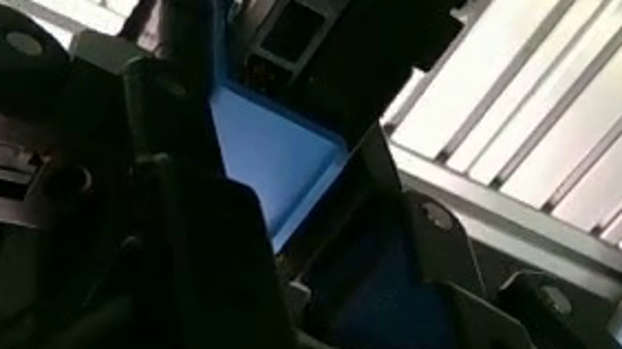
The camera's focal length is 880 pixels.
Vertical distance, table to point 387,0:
330 millimetres
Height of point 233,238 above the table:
364 millimetres
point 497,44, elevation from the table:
0 millimetres
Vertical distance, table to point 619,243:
0 millimetres
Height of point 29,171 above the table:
344 millimetres
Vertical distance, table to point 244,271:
368 millimetres
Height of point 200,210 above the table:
361 millimetres
